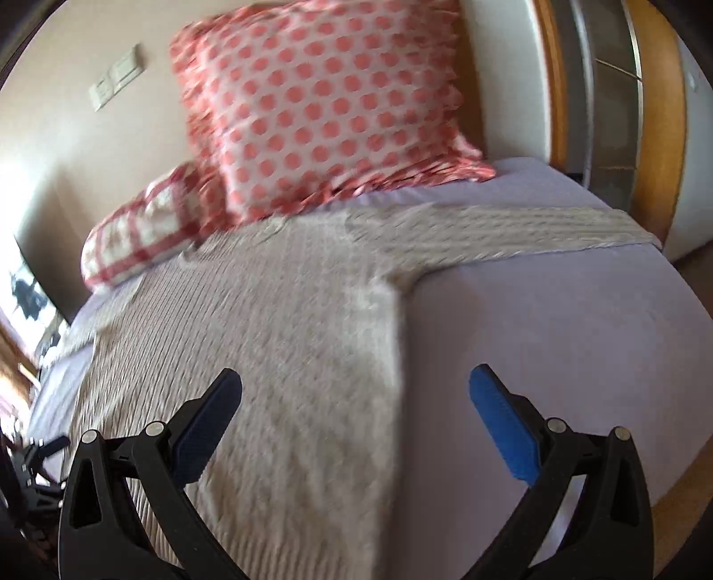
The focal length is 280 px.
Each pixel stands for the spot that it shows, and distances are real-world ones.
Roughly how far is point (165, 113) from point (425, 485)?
72.6 cm

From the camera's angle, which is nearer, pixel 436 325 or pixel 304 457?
pixel 304 457

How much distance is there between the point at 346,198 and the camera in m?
0.446

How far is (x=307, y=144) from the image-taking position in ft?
1.247

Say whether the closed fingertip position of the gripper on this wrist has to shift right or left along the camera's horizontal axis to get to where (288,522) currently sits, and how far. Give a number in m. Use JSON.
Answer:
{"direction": "left", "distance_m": 0.049}

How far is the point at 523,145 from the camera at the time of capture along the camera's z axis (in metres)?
0.468

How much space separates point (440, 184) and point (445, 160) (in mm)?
65

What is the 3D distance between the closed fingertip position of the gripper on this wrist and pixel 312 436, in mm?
110

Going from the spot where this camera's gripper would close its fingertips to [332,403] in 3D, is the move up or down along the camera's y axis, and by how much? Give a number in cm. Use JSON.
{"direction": "down", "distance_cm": 5.5}

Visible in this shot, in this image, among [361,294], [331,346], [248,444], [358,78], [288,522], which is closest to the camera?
[288,522]

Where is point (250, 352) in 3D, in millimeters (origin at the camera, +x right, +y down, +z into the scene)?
(-107, 63, 271)

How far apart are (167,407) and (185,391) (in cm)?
3.5

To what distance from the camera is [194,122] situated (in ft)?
1.215

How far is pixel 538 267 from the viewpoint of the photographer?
0.825 ft

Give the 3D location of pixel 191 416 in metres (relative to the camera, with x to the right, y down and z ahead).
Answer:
(-0.053, 0.040, 0.073)

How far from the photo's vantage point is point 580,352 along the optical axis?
178 millimetres

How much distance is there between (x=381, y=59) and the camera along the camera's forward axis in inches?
11.95

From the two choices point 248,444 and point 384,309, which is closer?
point 248,444

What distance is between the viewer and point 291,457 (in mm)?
188

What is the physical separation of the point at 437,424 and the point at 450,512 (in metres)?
0.071

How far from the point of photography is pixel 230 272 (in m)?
0.378

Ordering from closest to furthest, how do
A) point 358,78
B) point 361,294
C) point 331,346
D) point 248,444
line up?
1. point 248,444
2. point 331,346
3. point 361,294
4. point 358,78

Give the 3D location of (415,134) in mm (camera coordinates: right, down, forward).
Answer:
(102, -256, 389)

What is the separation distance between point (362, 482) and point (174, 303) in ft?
1.222

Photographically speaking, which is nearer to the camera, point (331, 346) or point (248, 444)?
point (248, 444)

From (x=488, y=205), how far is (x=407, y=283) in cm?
18.7

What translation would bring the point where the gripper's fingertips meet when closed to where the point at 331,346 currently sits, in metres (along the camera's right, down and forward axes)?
(-0.020, 0.014, 0.124)
